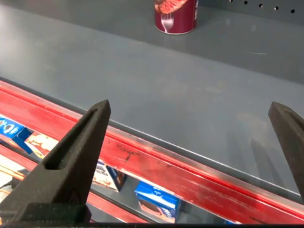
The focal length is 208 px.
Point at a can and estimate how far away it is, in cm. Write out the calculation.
Position in the image: (176, 14)
Edge pixels: (155, 17), (196, 17)
Apparent size = 196 − 155 = 41 px
Actual size ≈ 5.5 cm
Depth = focal length × actual size / apparent size = 208 × 5.5 / 41 = 27.9 cm
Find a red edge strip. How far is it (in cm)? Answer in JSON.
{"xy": [164, 171], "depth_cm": 16.9}
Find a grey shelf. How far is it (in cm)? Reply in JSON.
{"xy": [215, 82], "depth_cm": 21.0}
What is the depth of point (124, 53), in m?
0.242
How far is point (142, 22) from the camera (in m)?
0.282
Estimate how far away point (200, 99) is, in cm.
19.6
